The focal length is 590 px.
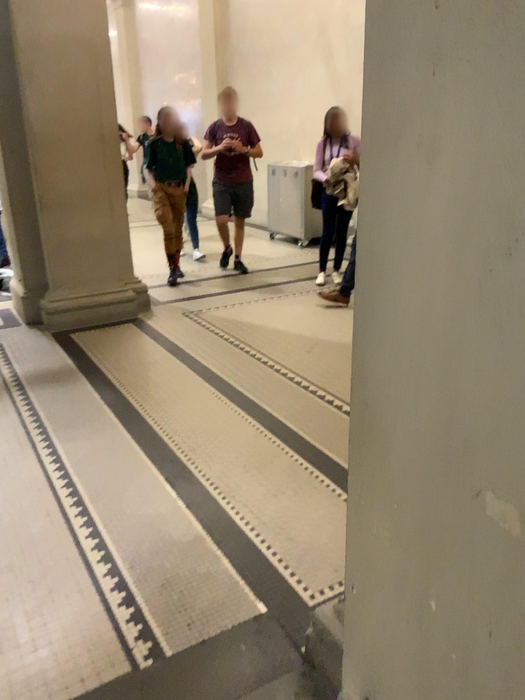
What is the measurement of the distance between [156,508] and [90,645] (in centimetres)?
68

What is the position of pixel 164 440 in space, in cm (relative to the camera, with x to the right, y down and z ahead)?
(-50, 46, 292)

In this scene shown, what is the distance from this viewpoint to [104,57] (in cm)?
423

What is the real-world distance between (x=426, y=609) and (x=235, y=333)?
3.47m

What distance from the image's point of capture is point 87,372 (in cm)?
381

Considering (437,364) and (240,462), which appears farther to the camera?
(240,462)

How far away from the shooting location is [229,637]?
1780mm

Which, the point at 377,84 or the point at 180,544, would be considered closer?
the point at 377,84

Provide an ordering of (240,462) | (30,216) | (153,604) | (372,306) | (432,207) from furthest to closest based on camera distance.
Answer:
(30,216) > (240,462) > (153,604) > (372,306) > (432,207)

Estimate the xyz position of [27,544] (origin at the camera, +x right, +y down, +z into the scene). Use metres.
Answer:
(-0.89, 0.74, 2.21)

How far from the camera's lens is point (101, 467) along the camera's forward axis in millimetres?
2699

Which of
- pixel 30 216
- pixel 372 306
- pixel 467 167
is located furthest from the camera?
pixel 30 216

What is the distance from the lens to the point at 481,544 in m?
0.88

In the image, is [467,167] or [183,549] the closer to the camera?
[467,167]

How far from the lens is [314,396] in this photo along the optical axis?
3.36 metres

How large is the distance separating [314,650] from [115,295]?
368 centimetres

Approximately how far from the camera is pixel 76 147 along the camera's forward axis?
4363mm

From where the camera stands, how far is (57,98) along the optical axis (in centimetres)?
420

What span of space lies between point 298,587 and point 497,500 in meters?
1.28

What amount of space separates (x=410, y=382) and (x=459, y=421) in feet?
0.35

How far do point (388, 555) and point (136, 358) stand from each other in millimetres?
3139

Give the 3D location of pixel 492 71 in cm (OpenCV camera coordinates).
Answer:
(28, -34, 71)

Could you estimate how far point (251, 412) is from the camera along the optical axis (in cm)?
319
